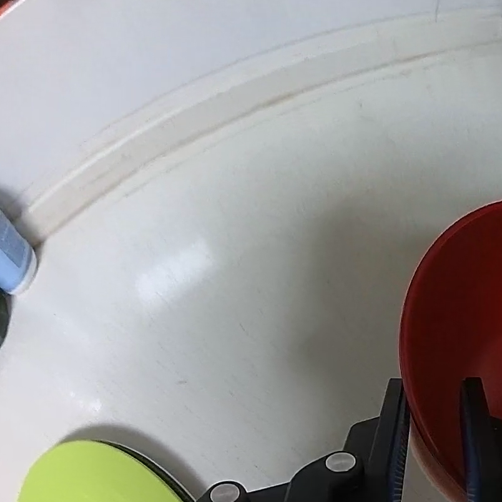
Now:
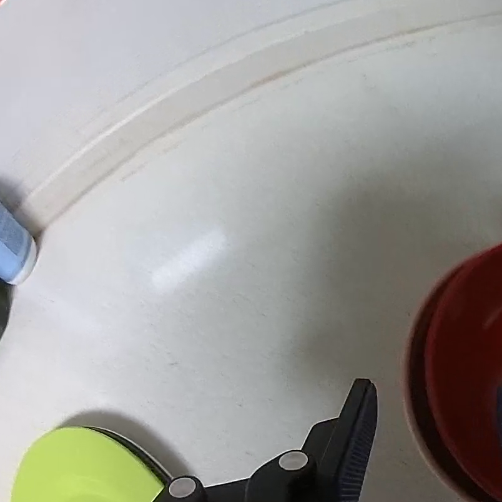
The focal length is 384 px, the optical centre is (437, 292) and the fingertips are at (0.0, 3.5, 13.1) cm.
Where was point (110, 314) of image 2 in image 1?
[113, 329]
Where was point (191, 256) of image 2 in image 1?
[192, 275]
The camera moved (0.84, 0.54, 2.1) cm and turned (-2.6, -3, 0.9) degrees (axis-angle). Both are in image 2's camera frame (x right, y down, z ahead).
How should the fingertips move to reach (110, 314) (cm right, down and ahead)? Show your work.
In image 1: (113, 329)
Lens distortion: too large to triangulate
Depth by eye ~ 21.4 cm
Right of the camera ~ -25.0 cm
Down from the camera ~ 1.7 cm
Offset = (right, down, depth) - fingertips = (-25.0, 1.7, 21.4) - (0.0, 3.5, 13.1) = (-25.0, -1.8, 8.3) cm
Would closing now pinch that exact spot? no
